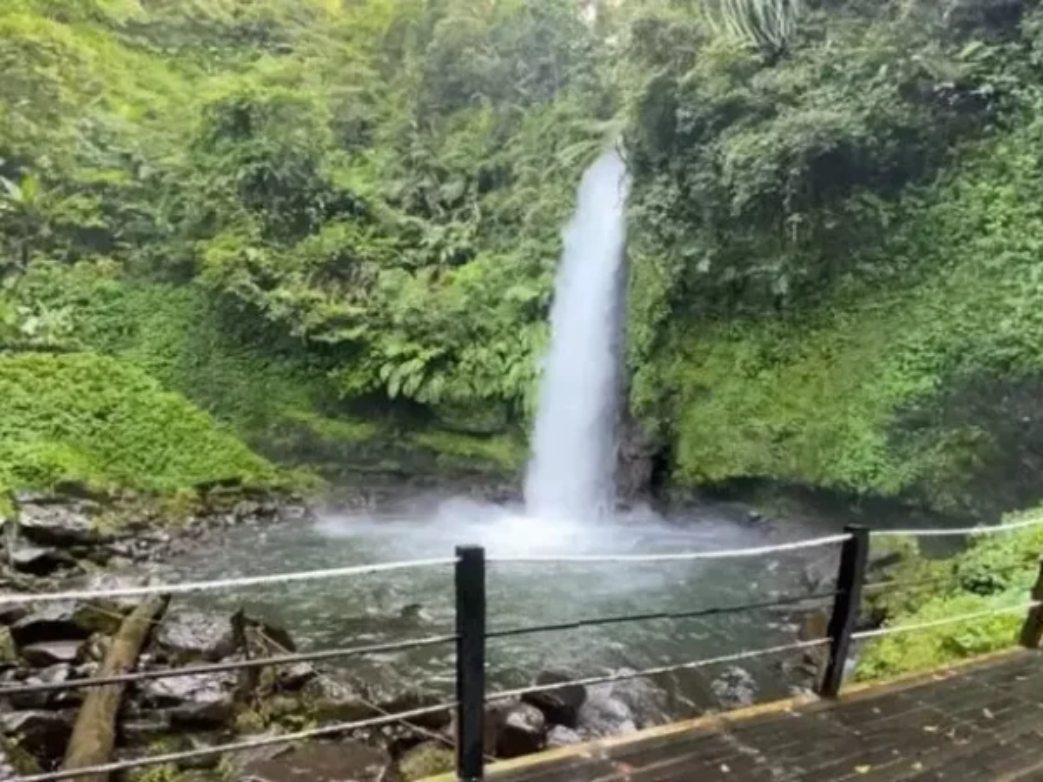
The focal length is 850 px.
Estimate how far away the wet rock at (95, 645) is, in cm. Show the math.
Edge pixels: (100, 632), (90, 662)
Real size ≈ 23.3 cm
Size in pixels = √((100 - 90)² + (662 - 632)²) = 32 px
Depth = focal length × real size / size in pixels = 850 × 23.3 / 32 = 618.9 cm
